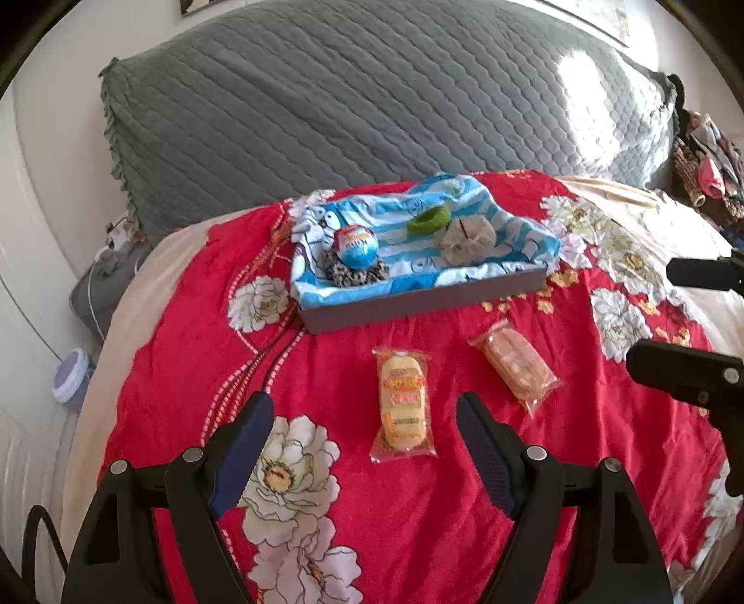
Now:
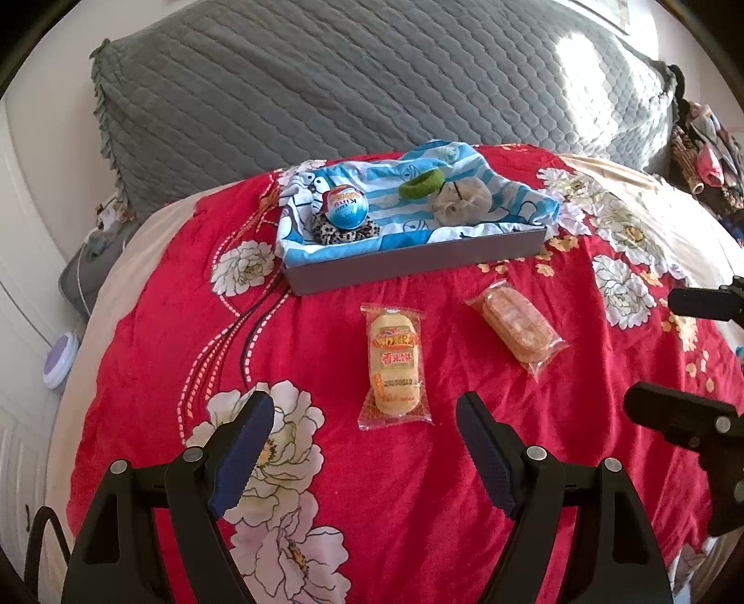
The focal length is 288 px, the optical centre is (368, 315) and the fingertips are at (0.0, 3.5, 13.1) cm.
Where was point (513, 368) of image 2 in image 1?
[511, 404]
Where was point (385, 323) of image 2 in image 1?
[395, 365]
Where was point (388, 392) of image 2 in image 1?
[397, 429]
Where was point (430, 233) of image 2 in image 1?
[437, 276]
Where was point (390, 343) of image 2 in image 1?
[399, 385]
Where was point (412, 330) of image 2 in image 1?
[419, 372]
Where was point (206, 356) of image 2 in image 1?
[227, 390]
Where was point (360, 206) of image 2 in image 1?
[370, 246]
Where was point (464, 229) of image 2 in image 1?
[469, 270]
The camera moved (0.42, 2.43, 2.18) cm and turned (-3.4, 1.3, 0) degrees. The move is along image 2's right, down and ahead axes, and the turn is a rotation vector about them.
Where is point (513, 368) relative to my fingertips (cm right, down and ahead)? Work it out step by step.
In image 1: (511, 404)
Lens distortion: too large to triangulate
Depth by eye ≈ 22.1 cm
Right of the camera ≈ 12.4 cm
Down from the camera ≈ 4.5 cm
Offset = (right, down, depth) − fingertips = (12.4, 4.5, 22.1) − (0.0, 3.5, 13.1) = (12.4, 1.0, 9.0) cm
Would the fingertips close on that exact spot? no
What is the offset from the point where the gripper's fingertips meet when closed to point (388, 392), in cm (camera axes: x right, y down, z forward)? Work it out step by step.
In image 1: (397, 429)
Lens distortion: too large to triangulate
Depth by eye ≈ 20.7 cm
Right of the camera = (x − centre x) × depth ÷ focal length = (388 − 368) × 20.7 ÷ 288 = 1.4 cm
Down from the camera = (y − centre y) × depth ÷ focal length = (392 − 315) × 20.7 ÷ 288 = 5.5 cm
Offset = (right, down, depth) − fingertips = (1.4, 5.5, 20.7) − (0.0, 3.5, 13.1) = (1.4, 2.0, 7.6) cm
Would the fingertips close on that exact spot? no
